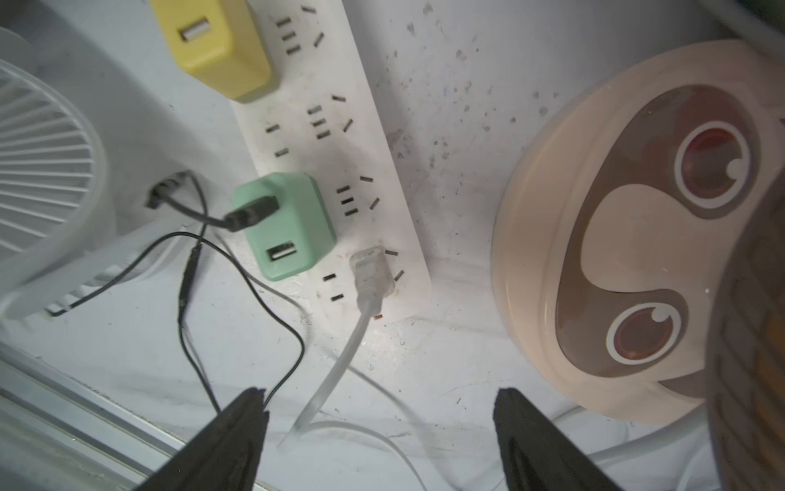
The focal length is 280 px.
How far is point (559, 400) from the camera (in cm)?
20.5
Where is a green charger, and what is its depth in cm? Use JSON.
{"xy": [289, 226], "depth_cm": 11.3}
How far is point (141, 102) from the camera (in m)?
0.175
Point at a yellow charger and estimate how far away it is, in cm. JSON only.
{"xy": [217, 46], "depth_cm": 10.6}
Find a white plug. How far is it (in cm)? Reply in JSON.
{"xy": [371, 273], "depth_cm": 14.4}
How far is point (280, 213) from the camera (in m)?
0.112
